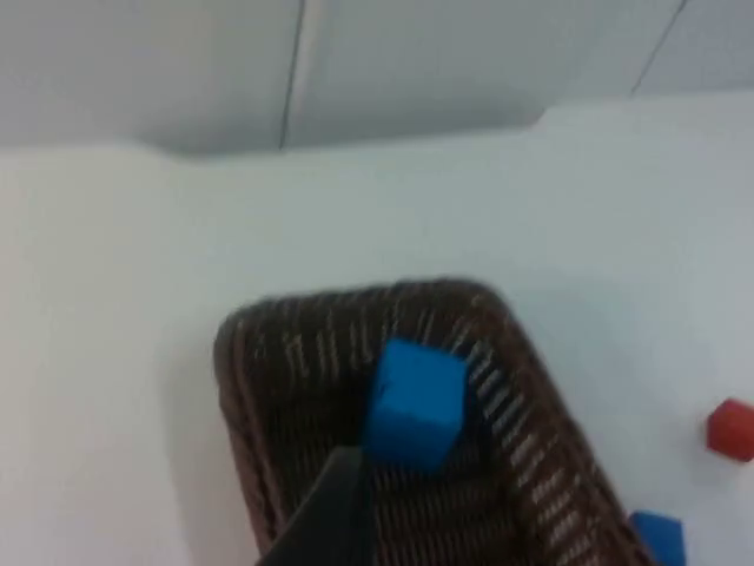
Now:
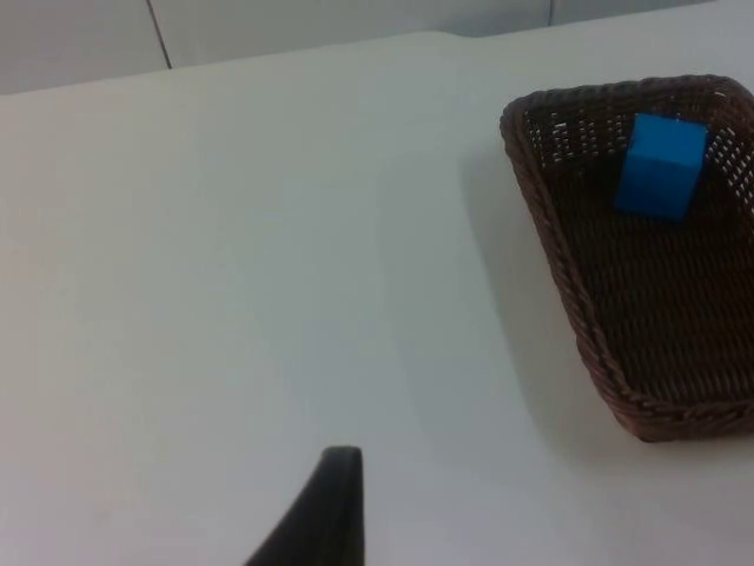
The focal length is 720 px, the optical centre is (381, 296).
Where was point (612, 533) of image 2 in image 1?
out of view
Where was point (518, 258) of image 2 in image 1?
[237, 532]
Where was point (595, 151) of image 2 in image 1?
[336, 368]
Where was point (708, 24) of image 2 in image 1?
[454, 171]
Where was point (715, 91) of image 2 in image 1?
[471, 300]
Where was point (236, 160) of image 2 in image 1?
out of view
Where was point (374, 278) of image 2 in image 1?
out of view
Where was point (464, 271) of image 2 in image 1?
[159, 563]
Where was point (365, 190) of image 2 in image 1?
[15, 417]
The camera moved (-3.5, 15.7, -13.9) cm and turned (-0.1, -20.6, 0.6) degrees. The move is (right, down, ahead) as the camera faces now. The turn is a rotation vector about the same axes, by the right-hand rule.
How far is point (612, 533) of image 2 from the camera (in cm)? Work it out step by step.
In image 1: out of view, so can't triangulate
Estimated depth ~ 40.4 cm
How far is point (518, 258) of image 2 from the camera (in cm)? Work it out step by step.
In image 1: (237, 532)
Lens distortion: small
Corrected for the turn = (237, 532) rotated by (0.1, 20.6, -0.6) degrees = (501, 529)
Disparity in y = 529 - 258 = 271 px
Pixels from centre = 529 - 296 = 233 px
Depth = (focal length * move down - pixels from centre * move ahead) / disparity = (720 * 15.7 - 233 * (-13.9)) / 271 = (11304 - (-3238.7)) / 271 = 14542.7 / 271 = 53.7 cm
